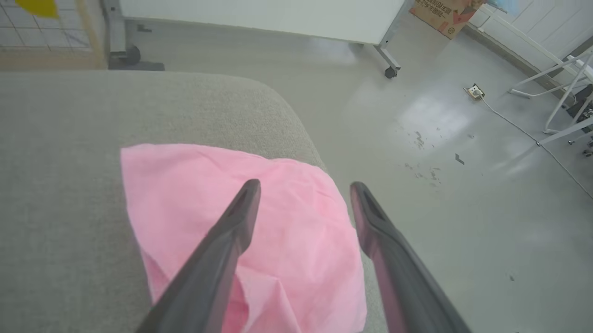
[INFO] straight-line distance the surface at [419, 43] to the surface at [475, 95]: 0.53 metres
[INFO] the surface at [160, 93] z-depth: 0.26 metres
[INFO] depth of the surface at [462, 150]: 1.09 metres
